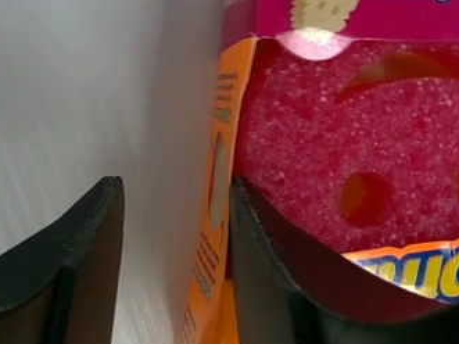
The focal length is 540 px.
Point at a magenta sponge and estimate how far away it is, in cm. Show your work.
Position in the image: (388, 142)
Edges: (411, 241), (413, 44)
Size in pixels = √((413 - 411)² + (241 - 44)²) = 197 px
Real size ≈ 5.2 cm
Depth = focal length · real size / size in pixels = 540 · 5.2 / 197 = 14.3 cm
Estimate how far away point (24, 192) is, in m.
0.163
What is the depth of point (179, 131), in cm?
17.1
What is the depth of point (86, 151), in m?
0.166
